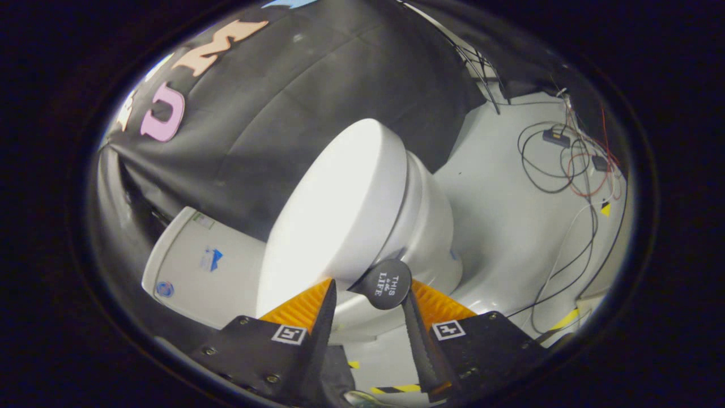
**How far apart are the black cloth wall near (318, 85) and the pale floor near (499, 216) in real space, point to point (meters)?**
0.712 meters

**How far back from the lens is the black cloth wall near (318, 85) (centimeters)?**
46.4 centimeters

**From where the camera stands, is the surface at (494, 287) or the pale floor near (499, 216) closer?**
The surface at (494, 287)

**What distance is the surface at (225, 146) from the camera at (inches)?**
20.0 inches

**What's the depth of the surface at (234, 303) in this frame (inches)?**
11.4 inches

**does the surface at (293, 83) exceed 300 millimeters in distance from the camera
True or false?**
True

